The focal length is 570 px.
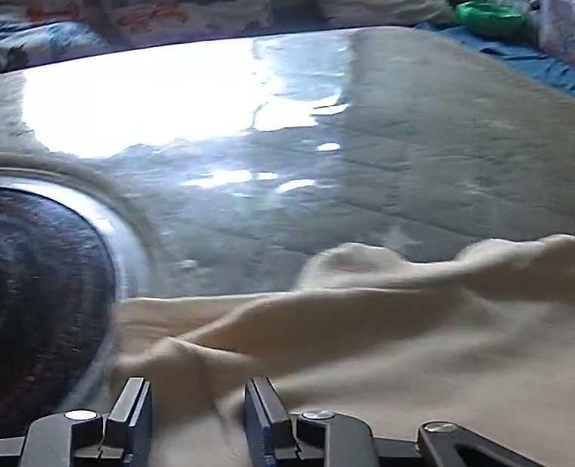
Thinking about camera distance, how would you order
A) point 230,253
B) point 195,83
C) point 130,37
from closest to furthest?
point 230,253 → point 195,83 → point 130,37

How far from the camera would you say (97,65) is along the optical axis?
51.6 cm

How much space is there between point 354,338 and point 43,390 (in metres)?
0.120

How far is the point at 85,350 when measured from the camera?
215 millimetres

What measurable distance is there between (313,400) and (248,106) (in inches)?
11.93

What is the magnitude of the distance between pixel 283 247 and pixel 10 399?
148 mm

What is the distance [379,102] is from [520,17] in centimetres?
192.2

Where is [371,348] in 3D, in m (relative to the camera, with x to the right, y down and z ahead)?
(0.032, 0.042, 0.204)

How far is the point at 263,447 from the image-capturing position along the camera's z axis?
0.371ft

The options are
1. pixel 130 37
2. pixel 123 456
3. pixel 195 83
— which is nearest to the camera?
pixel 123 456

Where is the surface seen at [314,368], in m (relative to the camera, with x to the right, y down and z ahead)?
(0.010, 0.047, 0.192)

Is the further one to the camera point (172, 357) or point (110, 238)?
point (110, 238)

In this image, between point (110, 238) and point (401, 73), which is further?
point (401, 73)

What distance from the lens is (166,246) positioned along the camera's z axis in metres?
0.273

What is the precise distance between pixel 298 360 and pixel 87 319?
0.317 ft

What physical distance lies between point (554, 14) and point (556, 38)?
96 millimetres

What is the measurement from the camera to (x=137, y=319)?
0.213m

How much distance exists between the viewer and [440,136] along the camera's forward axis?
0.411 meters

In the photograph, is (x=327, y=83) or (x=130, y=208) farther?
(x=327, y=83)

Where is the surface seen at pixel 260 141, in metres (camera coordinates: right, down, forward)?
(-0.017, -0.063, 0.382)

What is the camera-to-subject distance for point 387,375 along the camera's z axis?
0.626ft

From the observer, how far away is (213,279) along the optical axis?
25.4 cm

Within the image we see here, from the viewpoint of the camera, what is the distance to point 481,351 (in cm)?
20.9
